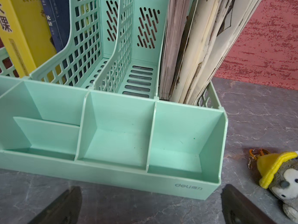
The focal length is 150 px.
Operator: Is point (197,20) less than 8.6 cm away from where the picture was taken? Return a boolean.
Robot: false
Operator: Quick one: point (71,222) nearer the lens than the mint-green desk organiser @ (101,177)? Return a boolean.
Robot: true
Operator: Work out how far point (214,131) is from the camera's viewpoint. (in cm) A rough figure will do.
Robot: 19 cm
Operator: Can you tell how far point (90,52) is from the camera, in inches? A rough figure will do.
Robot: 13 in
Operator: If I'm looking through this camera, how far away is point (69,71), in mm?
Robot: 268 mm
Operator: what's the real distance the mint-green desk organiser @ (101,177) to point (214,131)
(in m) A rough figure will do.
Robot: 0.15 m
